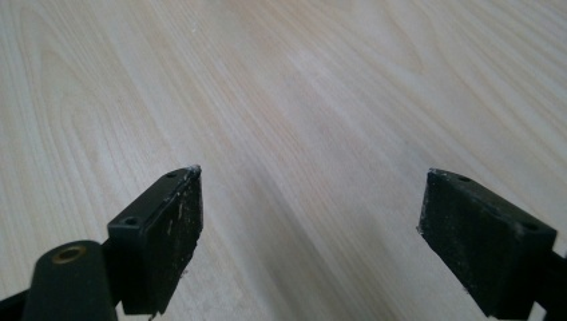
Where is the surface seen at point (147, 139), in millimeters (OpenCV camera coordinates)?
(-73, -11, 156)

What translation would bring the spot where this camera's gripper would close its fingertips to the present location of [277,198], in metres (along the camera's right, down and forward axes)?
(-0.012, 0.012, 0.029)

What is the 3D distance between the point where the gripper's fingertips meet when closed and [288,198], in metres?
0.032

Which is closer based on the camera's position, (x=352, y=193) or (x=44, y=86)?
(x=352, y=193)

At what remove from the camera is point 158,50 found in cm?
17.2

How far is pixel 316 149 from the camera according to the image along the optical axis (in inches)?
5.82

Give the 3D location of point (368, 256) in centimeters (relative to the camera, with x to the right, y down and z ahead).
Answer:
(3.9, 4.3, 13.1)

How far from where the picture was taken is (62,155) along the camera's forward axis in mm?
157

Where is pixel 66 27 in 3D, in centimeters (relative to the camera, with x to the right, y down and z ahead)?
(-13.8, -8.4, 18.3)

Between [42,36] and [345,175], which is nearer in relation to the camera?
[345,175]

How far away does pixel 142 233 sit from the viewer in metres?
0.062

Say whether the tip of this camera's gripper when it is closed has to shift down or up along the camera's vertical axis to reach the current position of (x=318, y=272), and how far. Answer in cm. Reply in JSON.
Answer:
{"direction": "down", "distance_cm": 4.4}

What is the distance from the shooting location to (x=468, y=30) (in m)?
0.162

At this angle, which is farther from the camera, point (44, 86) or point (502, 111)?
point (44, 86)

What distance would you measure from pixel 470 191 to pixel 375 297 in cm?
7.3

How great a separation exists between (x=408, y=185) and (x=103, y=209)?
0.498 feet

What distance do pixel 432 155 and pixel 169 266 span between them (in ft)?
0.421

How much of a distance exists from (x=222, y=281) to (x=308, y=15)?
15.3 cm

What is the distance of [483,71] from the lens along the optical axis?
155mm

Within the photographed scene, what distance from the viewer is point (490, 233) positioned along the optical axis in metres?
0.067

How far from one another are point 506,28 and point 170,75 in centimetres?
19.1

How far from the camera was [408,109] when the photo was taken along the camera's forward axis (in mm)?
151

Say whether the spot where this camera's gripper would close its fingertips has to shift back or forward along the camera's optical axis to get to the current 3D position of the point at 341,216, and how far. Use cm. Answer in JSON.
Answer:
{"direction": "forward", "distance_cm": 2.5}

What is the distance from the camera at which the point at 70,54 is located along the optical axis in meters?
0.176

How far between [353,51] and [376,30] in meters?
0.020
